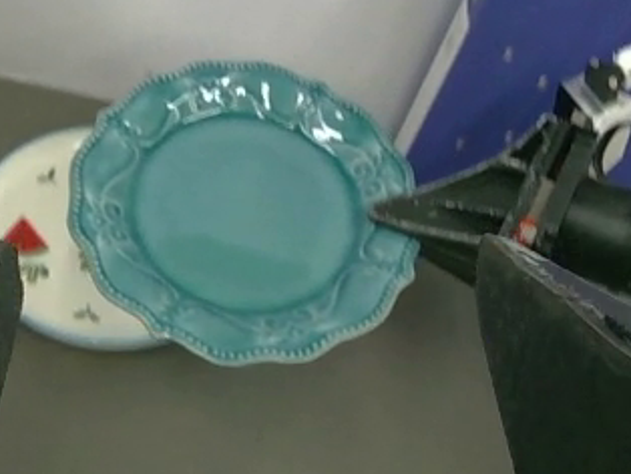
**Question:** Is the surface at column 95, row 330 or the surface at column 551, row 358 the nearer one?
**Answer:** the surface at column 551, row 358

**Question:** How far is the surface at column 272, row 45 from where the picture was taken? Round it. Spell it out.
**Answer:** sixty-four centimetres

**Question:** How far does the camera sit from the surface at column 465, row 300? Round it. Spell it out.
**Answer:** sixty-five centimetres

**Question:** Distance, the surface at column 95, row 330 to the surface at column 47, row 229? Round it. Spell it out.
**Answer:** nine centimetres

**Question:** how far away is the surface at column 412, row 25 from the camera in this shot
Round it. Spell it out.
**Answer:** sixty-two centimetres

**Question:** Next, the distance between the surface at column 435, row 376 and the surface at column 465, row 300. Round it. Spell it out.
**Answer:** eight centimetres

